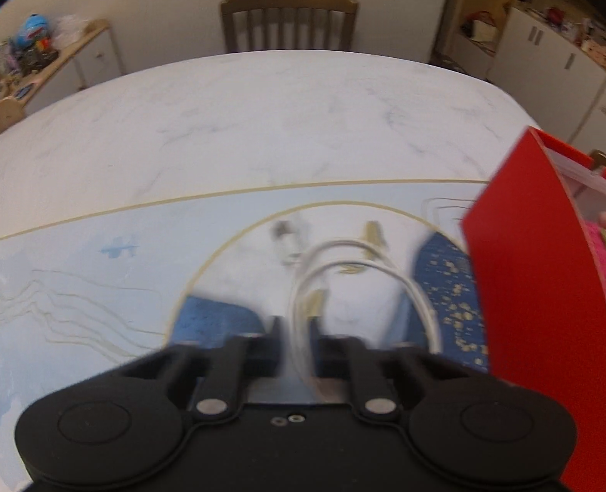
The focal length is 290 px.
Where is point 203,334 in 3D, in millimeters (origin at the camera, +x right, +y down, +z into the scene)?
(-60, 53, 161)

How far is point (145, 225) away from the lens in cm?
19.8

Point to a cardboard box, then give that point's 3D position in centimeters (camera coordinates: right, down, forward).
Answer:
(534, 272), at (13.1, 1.3, 12.3)

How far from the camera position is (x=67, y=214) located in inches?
7.97

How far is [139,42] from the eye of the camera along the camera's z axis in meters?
0.706

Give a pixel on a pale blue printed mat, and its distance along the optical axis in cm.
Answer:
(92, 272), 17.6 cm

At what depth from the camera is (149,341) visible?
0.155 m

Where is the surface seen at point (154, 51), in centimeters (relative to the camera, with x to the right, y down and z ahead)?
(-53.2, -71.6, 75.9)

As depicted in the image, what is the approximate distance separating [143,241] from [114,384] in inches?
6.15

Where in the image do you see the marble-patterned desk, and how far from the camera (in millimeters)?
(265, 122), 264 millimeters

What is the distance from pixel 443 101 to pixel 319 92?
17.2 cm

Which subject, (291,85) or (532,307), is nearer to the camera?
(532,307)

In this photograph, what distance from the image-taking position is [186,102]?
0.286m

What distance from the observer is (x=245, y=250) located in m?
0.191

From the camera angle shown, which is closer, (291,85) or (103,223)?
(103,223)

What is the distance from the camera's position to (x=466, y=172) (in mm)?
248

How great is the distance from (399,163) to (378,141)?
1.30 inches

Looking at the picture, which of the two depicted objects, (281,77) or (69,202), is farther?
(281,77)

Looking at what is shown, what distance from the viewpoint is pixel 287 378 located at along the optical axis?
149mm

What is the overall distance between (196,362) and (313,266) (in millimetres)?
115
